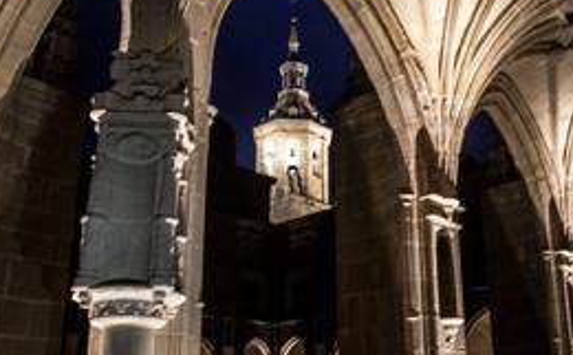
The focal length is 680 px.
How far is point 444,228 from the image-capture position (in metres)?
9.29

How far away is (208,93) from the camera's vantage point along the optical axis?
693 centimetres

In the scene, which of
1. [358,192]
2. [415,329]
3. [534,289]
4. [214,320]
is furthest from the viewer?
[214,320]

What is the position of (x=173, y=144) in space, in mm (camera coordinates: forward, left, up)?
(5658, 844, 258)

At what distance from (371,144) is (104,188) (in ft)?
18.8

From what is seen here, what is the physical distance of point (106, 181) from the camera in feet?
18.2

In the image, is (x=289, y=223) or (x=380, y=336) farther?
(x=289, y=223)

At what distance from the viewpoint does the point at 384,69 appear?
9.84m

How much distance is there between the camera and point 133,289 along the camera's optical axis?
526 cm

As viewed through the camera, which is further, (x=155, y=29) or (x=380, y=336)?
(x=380, y=336)

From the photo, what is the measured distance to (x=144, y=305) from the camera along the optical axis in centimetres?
529

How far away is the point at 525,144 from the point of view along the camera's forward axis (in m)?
12.7

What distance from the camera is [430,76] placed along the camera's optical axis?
9914 millimetres

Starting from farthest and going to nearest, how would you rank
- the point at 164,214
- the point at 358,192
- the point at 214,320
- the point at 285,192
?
the point at 285,192 > the point at 214,320 > the point at 358,192 > the point at 164,214

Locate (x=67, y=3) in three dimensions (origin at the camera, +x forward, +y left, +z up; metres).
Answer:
(13.91, 3.95, 3.26)

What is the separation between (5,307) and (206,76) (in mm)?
5070

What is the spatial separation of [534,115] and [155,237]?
31.0 ft

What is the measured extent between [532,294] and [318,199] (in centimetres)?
2495

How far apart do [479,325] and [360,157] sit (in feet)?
28.7

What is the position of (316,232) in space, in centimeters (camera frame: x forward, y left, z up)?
(2213, -105, -178)

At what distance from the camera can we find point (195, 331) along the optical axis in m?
6.02

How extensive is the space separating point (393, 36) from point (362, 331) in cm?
431

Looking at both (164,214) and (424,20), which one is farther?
(424,20)
